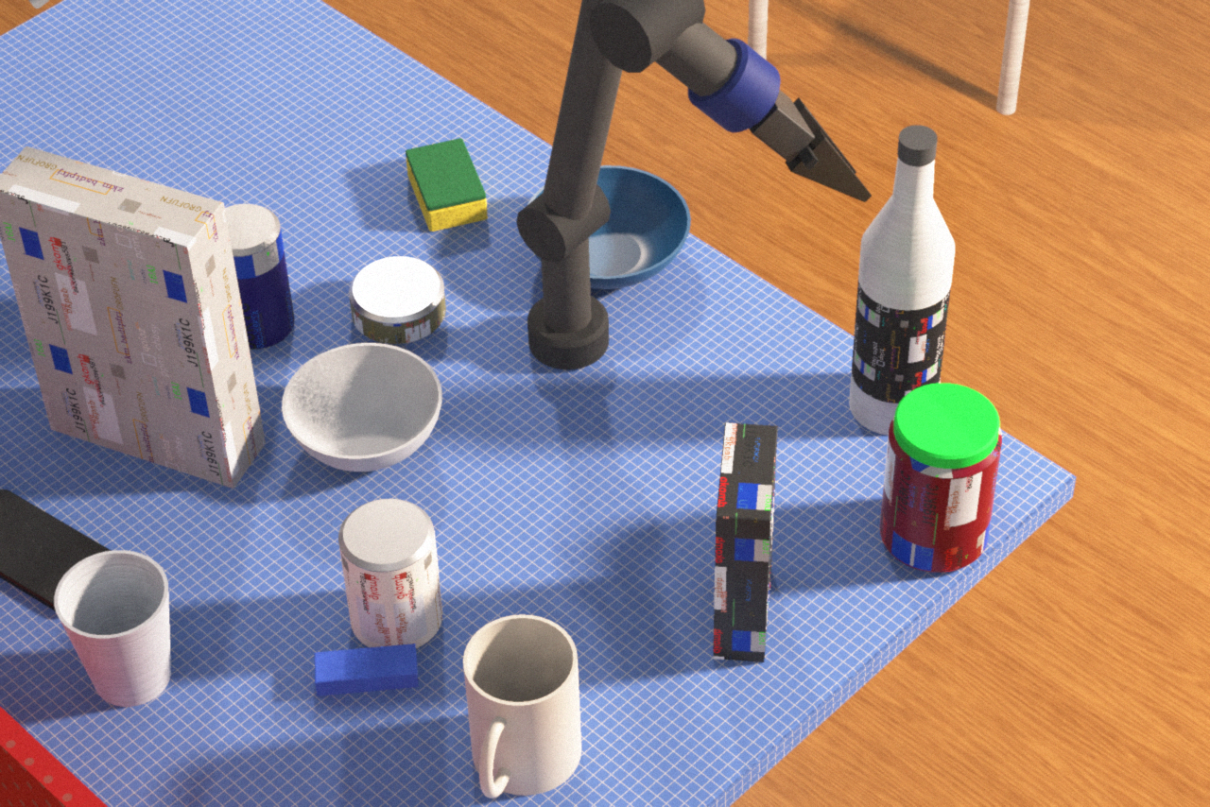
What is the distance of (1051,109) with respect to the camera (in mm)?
3645

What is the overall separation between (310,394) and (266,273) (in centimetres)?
11.3

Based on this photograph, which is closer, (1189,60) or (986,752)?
(986,752)

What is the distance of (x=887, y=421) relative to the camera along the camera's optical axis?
2.120 meters

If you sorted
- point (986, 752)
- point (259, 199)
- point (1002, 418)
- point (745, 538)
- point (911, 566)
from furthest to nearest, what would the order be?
point (1002, 418), point (986, 752), point (259, 199), point (911, 566), point (745, 538)

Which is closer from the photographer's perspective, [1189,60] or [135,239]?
[135,239]

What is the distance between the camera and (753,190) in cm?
353.4

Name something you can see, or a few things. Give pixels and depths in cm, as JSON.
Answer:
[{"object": "bowl", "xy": [362, 405], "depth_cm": 216.0}, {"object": "cup", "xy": [116, 608], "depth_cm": 195.7}]

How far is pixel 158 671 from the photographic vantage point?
76.05 inches

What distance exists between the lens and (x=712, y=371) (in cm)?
218.8

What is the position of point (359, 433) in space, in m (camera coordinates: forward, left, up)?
(2.139, 0.211, -0.026)

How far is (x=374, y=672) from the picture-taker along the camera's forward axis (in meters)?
1.944

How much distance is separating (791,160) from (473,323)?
54.1 centimetres

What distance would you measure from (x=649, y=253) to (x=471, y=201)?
0.173m

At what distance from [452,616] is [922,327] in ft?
1.476

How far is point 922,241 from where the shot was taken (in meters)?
1.985

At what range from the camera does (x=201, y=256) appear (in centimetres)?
192.8

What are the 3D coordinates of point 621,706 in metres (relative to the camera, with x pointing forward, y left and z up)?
(1.939, -0.013, -0.236)
